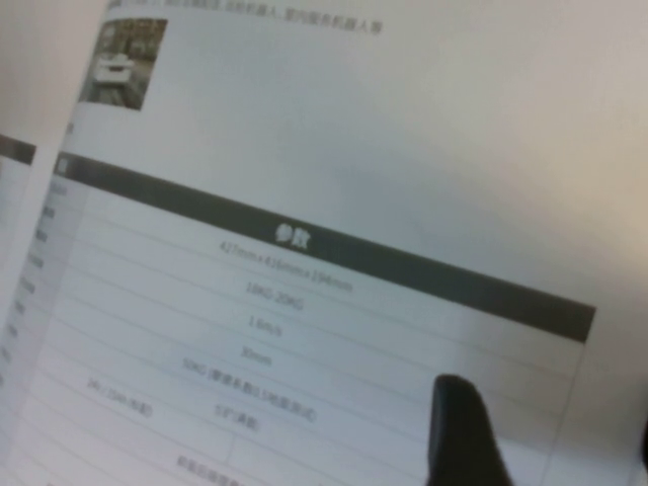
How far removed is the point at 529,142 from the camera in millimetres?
155

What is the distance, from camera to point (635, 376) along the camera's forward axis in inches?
5.49

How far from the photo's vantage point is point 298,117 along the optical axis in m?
0.178

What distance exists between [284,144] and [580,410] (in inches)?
4.10

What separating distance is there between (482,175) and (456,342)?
43mm

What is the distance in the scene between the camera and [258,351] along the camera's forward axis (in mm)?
170

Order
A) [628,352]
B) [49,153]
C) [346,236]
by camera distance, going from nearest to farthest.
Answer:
[628,352]
[346,236]
[49,153]

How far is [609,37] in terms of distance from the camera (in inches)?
6.01

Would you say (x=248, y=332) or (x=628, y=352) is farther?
(x=248, y=332)

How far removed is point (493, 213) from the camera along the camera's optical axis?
0.509 feet

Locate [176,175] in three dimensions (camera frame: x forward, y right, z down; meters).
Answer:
(0.189, -0.045, -0.025)

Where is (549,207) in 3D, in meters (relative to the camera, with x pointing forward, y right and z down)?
(0.151, 0.055, -0.012)

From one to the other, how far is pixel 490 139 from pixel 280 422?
0.093m

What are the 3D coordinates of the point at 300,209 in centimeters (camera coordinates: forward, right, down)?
(17.3, -0.6, -1.3)

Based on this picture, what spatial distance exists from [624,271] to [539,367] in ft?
0.096

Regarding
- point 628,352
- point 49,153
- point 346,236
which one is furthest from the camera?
point 49,153

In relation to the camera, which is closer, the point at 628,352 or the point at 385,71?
the point at 628,352

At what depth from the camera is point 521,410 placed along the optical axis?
0.146 meters

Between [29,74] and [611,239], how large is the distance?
213 mm

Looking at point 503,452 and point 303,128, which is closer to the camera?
point 503,452

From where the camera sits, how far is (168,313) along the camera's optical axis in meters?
0.182

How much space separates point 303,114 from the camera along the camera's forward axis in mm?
178

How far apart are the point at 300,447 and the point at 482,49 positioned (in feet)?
0.379
